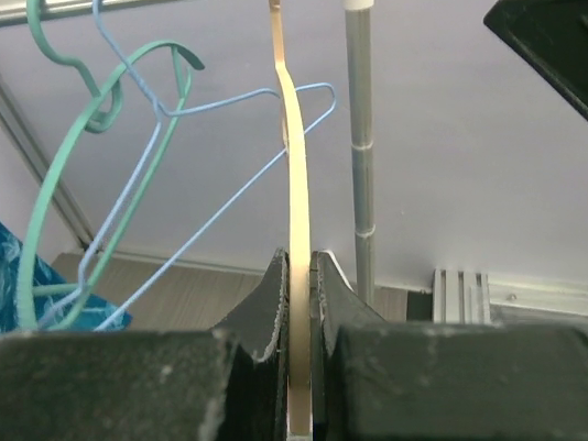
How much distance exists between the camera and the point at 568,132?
0.526 meters

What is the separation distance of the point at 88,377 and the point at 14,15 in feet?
1.117

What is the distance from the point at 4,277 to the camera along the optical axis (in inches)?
22.57

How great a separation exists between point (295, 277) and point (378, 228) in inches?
24.20

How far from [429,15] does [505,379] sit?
0.528 metres

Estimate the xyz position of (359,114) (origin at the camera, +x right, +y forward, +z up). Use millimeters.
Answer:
(60, 391, 97)

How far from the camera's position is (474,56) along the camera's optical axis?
494mm

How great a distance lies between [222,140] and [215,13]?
190 millimetres

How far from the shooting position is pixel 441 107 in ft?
1.799

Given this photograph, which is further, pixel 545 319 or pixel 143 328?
pixel 143 328

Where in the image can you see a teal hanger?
(40, 210)

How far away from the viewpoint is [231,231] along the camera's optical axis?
0.820 meters

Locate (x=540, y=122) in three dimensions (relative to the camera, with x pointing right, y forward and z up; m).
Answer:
(0.312, 0.527, 0.124)

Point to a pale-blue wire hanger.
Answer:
[197,107]

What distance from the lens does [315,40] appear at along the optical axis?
1.750 feet

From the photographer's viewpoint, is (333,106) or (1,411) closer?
(1,411)

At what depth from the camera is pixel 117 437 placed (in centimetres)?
3.0

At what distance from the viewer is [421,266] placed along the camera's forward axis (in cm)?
76.3
